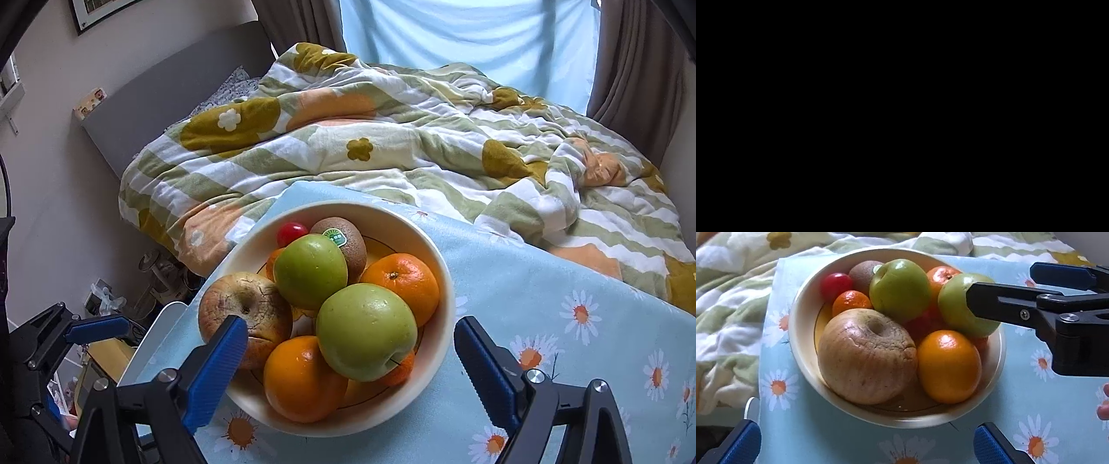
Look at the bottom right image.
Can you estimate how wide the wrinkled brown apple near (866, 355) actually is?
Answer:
approx. 0.068 m
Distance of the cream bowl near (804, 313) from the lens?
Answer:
approx. 0.229 m
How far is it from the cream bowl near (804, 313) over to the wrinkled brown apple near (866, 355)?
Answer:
approx. 0.102 m
